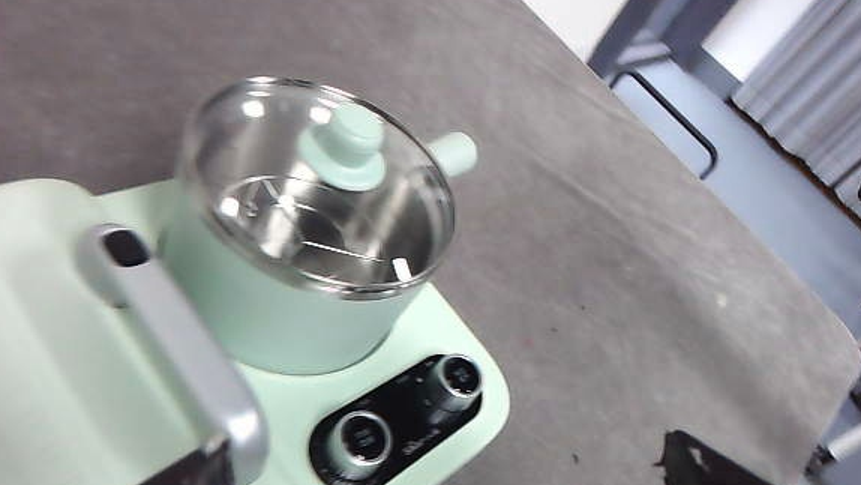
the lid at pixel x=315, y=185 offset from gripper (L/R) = 8 cm left
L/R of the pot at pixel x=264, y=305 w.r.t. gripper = left
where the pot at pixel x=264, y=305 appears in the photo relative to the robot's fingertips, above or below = above
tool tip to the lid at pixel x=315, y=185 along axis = 28 cm
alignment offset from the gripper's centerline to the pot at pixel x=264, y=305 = 10 cm left, 6 cm down
